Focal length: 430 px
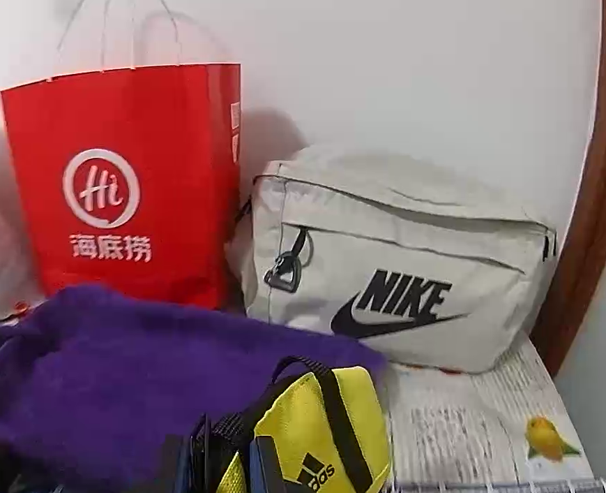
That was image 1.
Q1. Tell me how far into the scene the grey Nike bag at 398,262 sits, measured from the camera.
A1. It's roughly 16.1in from the lens.

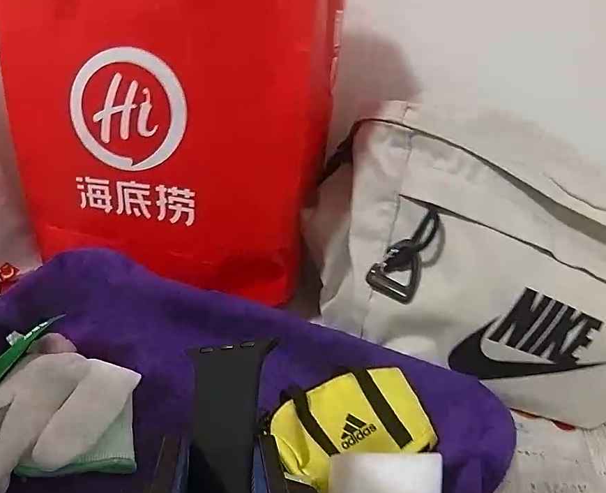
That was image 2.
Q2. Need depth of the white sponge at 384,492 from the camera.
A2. About 6.5in from the camera.

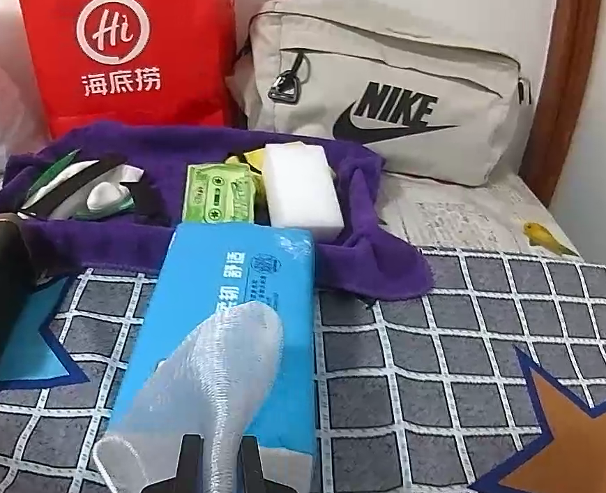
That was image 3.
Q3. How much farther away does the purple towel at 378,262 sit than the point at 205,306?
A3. That's about 3.8in.

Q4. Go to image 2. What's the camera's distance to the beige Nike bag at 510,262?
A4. I'd say 10.2in.

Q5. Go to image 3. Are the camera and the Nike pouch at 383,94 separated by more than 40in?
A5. No.

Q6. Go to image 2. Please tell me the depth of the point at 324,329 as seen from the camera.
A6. Maybe 11.1in.

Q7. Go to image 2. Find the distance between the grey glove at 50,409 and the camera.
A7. It's 7.4in away.

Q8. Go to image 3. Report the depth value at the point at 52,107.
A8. Roughly 17.6in.

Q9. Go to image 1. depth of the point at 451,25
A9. About 18.3in from the camera.

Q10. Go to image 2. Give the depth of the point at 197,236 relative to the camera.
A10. The point at 197,236 sits about 11.3in away.

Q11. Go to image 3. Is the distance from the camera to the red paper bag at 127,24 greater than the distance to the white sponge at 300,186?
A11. Yes.

